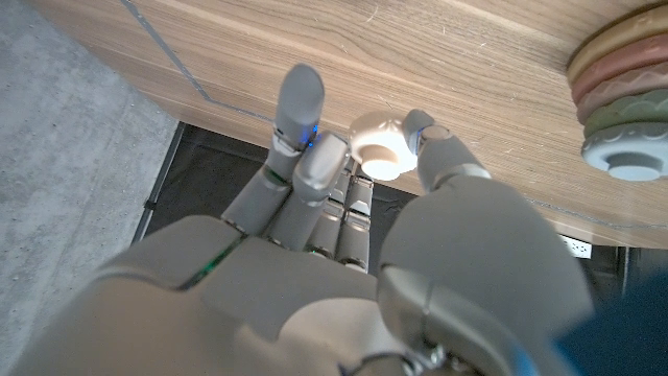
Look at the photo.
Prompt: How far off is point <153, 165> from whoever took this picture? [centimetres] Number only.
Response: 73.7

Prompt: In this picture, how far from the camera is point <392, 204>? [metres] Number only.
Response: 0.796

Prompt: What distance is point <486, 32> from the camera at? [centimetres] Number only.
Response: 21.0

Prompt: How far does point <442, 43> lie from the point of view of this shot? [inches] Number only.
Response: 9.2

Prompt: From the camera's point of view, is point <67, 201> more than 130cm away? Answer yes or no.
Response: No

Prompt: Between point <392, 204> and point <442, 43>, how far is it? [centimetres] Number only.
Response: 59.3

